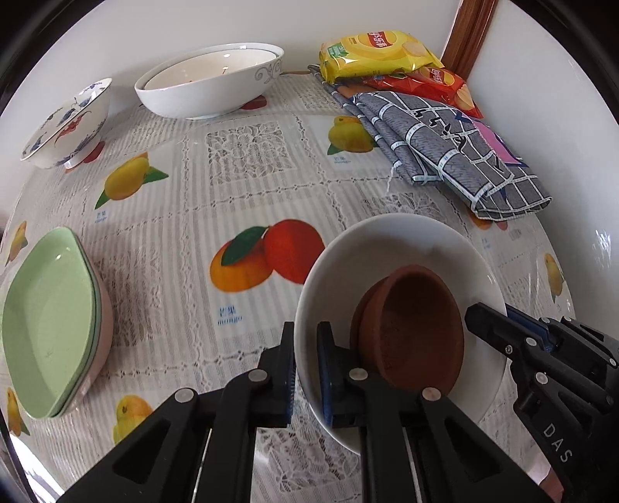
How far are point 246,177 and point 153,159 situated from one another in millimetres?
113

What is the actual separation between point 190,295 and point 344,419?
128 millimetres

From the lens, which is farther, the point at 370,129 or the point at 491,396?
the point at 370,129

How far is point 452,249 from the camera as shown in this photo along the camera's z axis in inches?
4.79

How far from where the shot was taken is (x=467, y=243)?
0.380ft

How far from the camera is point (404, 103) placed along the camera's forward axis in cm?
21.6

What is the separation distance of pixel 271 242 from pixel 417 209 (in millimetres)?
135

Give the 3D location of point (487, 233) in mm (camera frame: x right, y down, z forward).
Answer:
(195, -38, 199)

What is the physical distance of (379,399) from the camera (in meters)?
0.063

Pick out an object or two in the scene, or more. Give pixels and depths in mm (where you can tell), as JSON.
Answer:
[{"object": "grey checked cloth", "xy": [445, 155], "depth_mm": 159}, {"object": "brown clay bowl", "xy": [414, 329], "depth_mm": 120}, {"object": "flowered bowl", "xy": [66, 124]}, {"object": "plain white bowl", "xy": [391, 252], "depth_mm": 128}]

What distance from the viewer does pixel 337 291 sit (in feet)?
0.383

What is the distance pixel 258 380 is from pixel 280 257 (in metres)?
0.105

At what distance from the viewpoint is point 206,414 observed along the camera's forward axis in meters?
0.061

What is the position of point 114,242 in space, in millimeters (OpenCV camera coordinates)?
(-167, -23, 157)

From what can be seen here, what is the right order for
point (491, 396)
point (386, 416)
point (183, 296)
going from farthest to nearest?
point (183, 296) > point (491, 396) > point (386, 416)

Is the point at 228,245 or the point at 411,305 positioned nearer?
the point at 411,305

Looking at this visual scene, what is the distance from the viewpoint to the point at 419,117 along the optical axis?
21.4 centimetres

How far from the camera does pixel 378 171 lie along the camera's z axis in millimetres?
213
